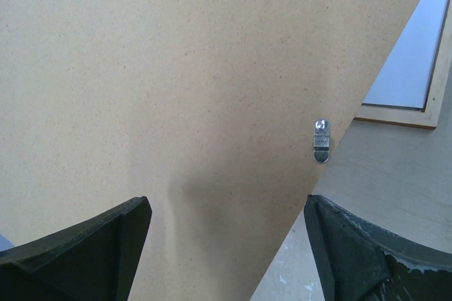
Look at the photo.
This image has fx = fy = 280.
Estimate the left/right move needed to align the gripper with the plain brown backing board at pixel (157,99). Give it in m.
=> 0.046 left
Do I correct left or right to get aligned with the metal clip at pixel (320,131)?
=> right
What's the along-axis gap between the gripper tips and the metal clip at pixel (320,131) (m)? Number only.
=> 0.019
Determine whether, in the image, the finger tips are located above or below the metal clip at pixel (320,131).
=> Below.
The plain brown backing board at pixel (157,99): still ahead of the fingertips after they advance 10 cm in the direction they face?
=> No.
